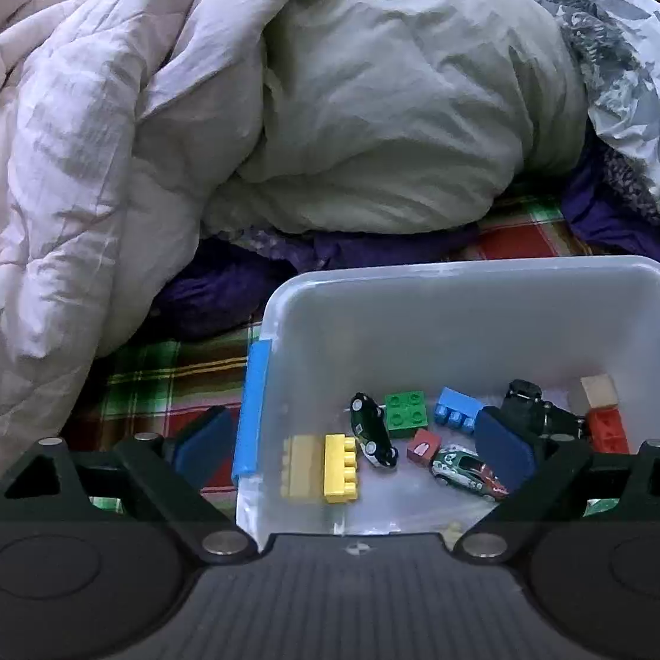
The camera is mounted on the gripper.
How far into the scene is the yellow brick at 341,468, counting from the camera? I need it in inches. 12.2 inches
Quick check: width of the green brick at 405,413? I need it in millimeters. 34 millimeters
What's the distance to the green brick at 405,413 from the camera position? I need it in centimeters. 33.3 centimeters
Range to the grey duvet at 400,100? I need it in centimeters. 31.2 centimeters
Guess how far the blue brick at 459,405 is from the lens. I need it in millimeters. 327 millimeters
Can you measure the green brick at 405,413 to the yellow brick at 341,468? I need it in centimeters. 6.7 centimeters
